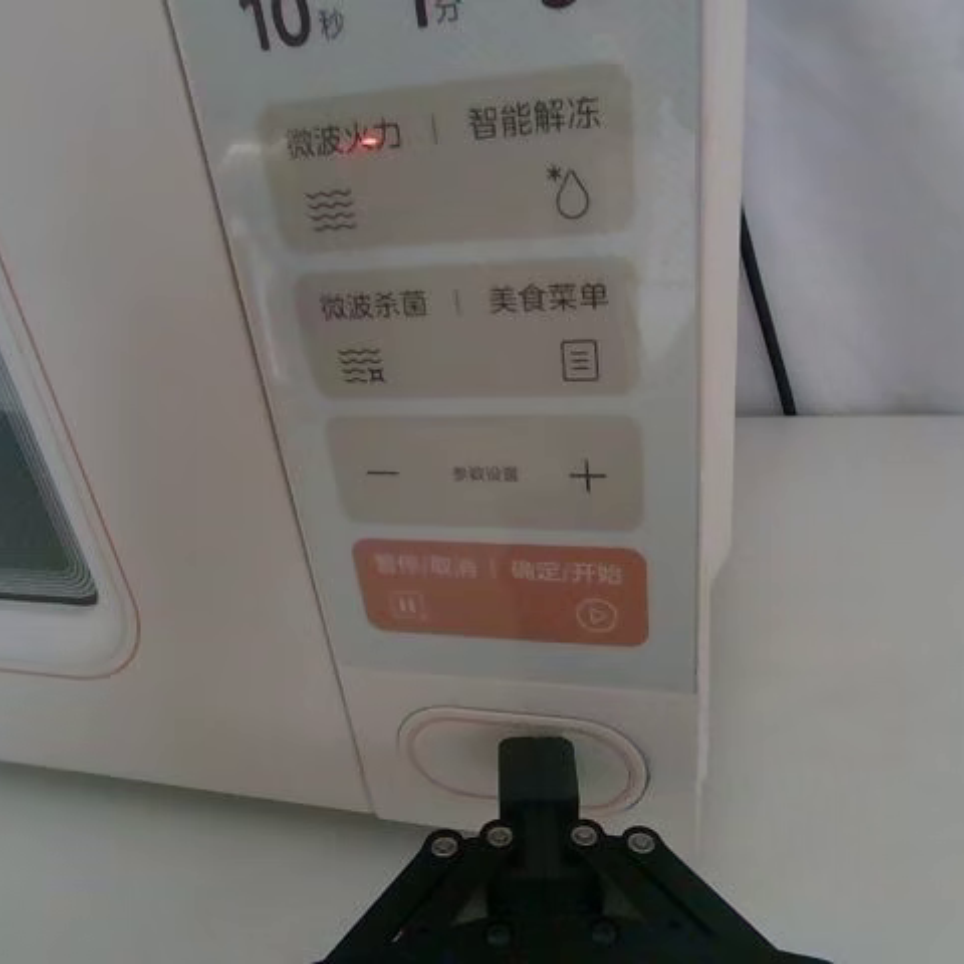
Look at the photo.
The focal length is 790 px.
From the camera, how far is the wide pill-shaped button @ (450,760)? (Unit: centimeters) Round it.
18 centimeters

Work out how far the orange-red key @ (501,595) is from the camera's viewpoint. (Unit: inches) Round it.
6 inches

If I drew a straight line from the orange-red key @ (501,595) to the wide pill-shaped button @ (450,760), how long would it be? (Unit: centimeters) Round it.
5 centimeters

